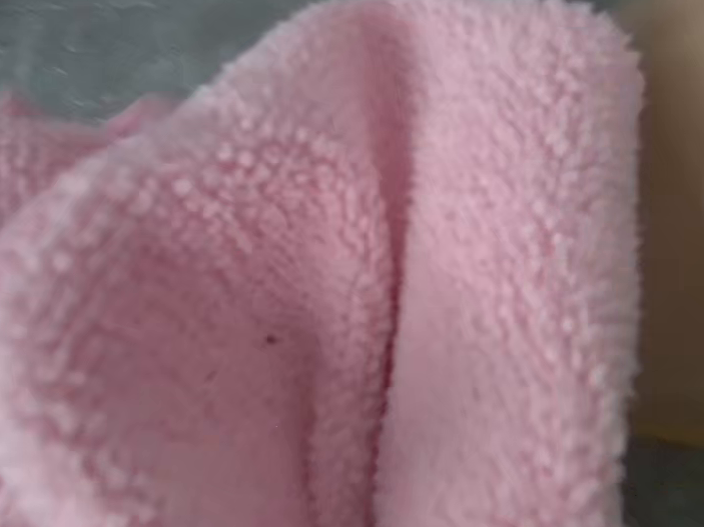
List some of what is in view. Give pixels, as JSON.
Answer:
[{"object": "pink cloth", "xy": [309, 327]}]

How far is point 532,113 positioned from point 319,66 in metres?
0.028

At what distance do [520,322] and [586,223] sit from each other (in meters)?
0.013

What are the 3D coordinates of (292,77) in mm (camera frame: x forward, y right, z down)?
(86, -7, -22)

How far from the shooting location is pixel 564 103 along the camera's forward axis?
3.03 inches

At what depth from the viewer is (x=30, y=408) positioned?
0.246 feet

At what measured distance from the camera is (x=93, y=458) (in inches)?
2.95

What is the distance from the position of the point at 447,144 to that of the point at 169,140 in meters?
0.033

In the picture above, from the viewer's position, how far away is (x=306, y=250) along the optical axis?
0.085 m

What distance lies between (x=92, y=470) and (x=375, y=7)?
0.061 m

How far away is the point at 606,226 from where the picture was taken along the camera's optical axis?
0.072 m

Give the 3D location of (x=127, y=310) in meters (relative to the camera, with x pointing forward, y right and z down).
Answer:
(0.079, -0.023, 0.005)

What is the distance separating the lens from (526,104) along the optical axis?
0.078 meters

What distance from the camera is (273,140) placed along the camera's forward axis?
8.4cm

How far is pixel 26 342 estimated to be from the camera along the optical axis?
0.076 metres
